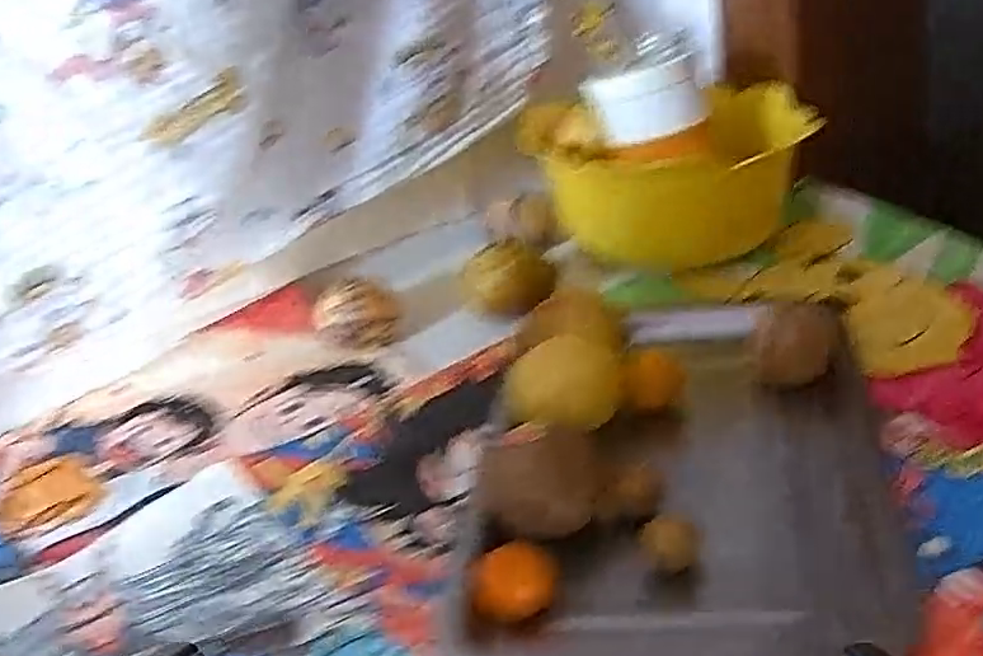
> Wider than 2 centimetres? I mean the orange at (512, 581). Answer yes or no.
Yes.
> Does a 9 centimetres opening suffice to grasp the brownish fruit at (541, 478) across its width? Answer yes or no.
Yes.
> Which one is farther, camera-wise: the yellow bowl at (647, 214) or the brownish fruit at (541, 478)? Answer in a sentence.
The yellow bowl is further.
> How far does the orange at (512, 581) lie from the point of view of this shot? Answer in cm. Tell me briefly.
40.5 centimetres or so.
